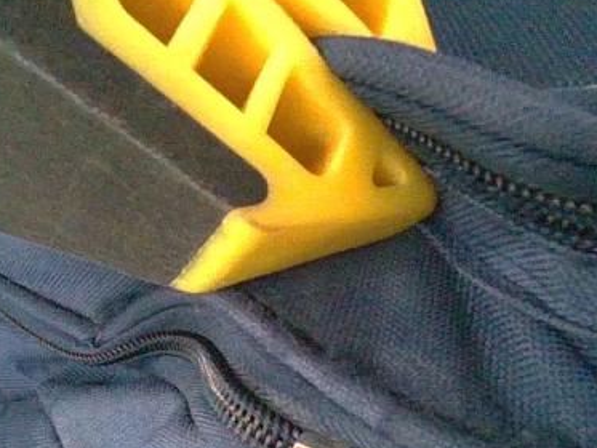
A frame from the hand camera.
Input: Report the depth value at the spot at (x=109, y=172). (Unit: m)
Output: 0.071 m or so.
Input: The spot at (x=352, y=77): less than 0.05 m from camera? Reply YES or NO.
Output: NO
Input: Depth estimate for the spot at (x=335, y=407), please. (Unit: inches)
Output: 3.3 in or so.
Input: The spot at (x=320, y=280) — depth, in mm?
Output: The spot at (x=320, y=280) sits about 93 mm away.
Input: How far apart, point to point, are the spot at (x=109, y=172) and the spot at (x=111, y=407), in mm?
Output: About 72 mm apart.
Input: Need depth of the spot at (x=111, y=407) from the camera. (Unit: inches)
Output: 5.0 in from the camera.
